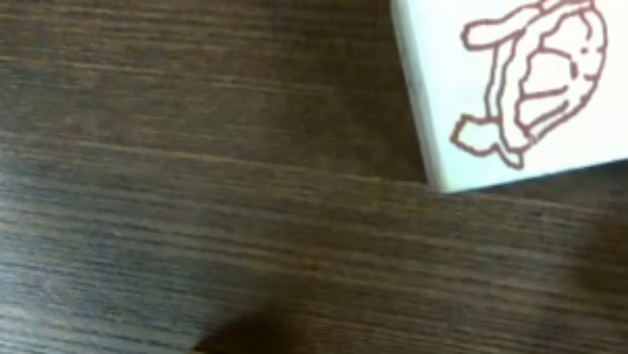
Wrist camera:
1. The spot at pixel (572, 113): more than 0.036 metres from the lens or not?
yes
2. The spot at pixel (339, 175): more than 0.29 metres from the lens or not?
no
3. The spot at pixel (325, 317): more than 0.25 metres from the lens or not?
no
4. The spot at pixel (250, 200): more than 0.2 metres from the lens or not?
no
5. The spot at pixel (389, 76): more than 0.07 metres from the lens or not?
yes
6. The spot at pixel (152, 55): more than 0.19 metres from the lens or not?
no
